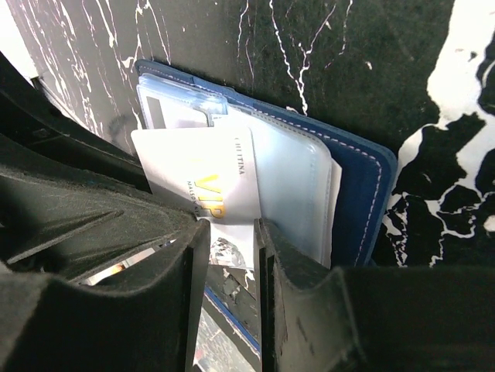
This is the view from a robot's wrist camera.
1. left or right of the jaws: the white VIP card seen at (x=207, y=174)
left
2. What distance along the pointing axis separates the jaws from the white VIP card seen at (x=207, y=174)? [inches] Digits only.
0.4
